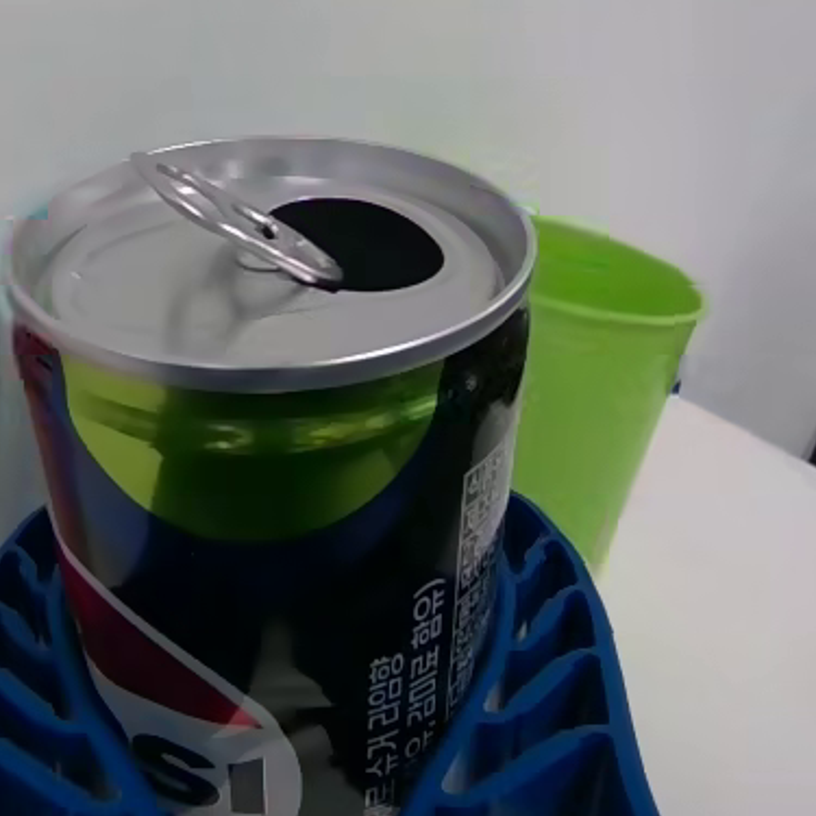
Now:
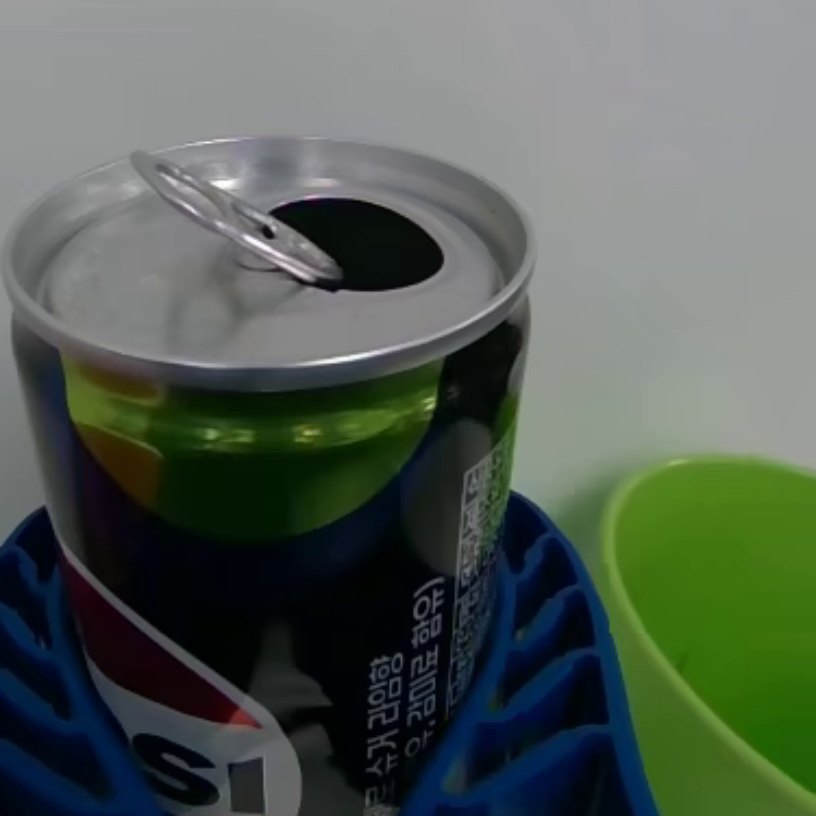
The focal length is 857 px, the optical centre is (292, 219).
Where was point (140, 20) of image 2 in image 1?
out of view
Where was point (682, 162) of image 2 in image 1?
out of view
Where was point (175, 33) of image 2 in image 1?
out of view
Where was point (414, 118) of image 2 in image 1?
out of view
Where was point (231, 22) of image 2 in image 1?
out of view
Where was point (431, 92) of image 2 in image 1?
out of view
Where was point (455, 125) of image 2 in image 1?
out of view
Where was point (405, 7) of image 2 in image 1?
out of view
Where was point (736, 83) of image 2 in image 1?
out of view
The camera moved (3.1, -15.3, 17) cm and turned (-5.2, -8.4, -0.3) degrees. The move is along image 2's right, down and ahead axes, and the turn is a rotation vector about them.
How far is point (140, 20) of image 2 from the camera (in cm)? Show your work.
Match in image 1: out of view, so can't triangulate
Depth ~ 16.7 cm
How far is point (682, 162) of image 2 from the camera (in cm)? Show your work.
Match in image 1: out of view, so can't triangulate
Depth ~ 27.3 cm
